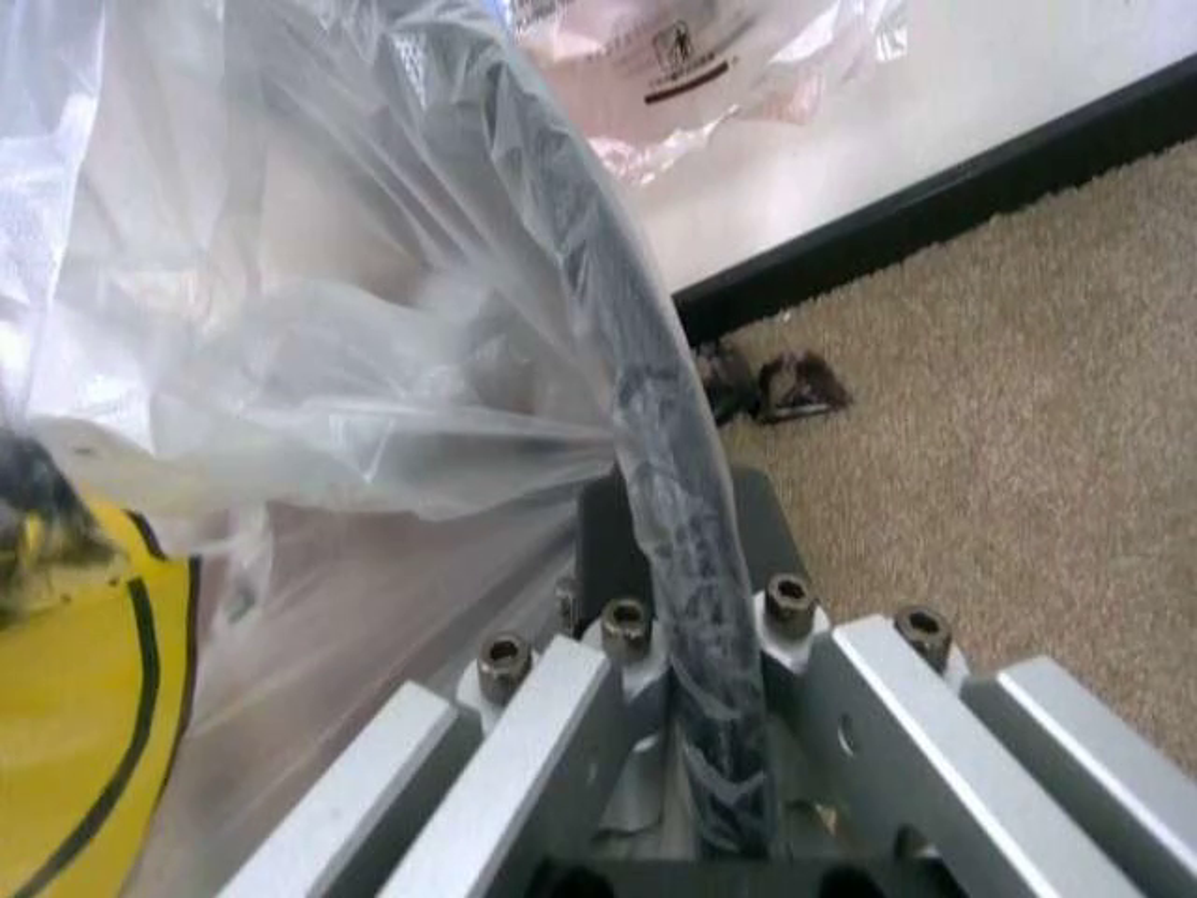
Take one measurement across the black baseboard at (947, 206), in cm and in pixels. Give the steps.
Real span ~ 4.2 cm
Edges: (934, 178), (959, 233)
Span in the image = sqrt((959 - 934)**2 + (233 - 178)**2) = 60 px
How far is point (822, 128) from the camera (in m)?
0.382
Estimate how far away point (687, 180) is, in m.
0.401
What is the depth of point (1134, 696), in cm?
31.9
